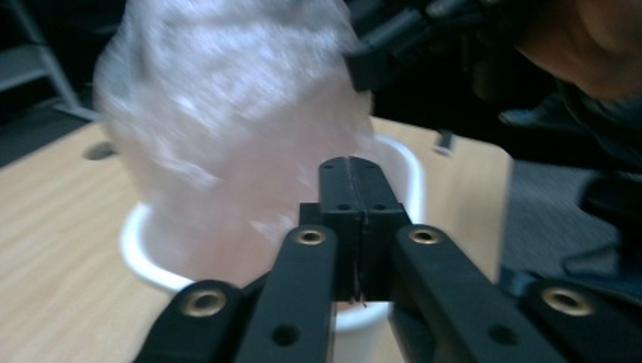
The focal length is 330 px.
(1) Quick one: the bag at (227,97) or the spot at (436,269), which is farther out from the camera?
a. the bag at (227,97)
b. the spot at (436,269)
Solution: a.
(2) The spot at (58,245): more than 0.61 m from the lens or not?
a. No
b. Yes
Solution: a.
